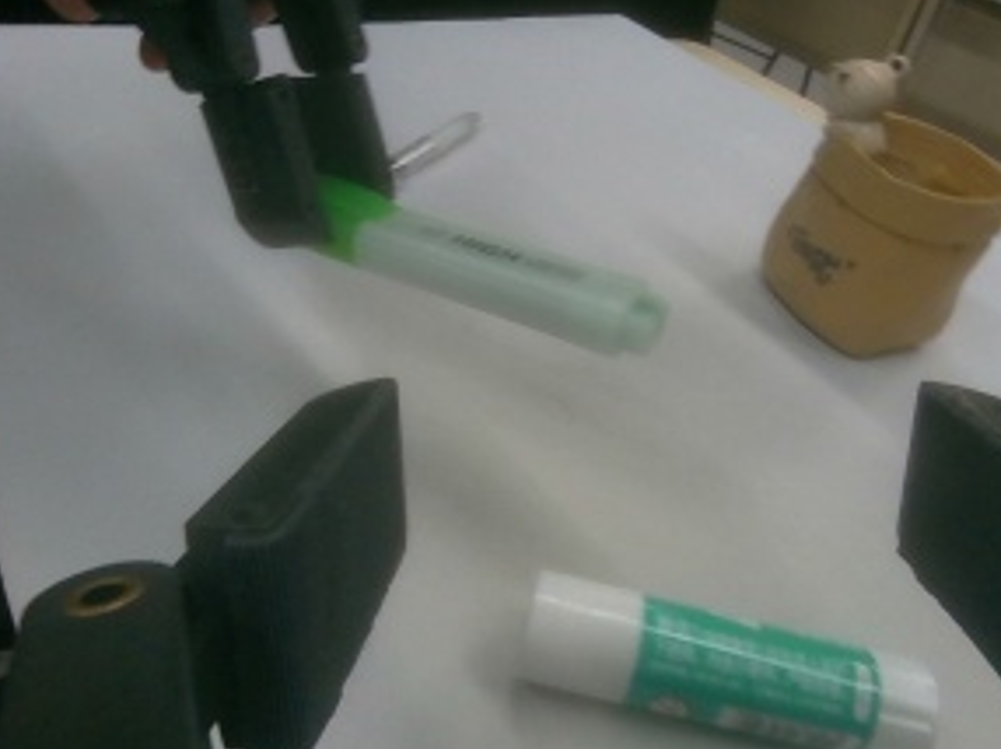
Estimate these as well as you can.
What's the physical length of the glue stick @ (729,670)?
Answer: Probably 97 mm.
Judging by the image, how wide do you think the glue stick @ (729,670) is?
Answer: I'd put it at 25 mm.
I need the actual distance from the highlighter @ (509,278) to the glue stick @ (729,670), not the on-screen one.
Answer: Around 105 mm.
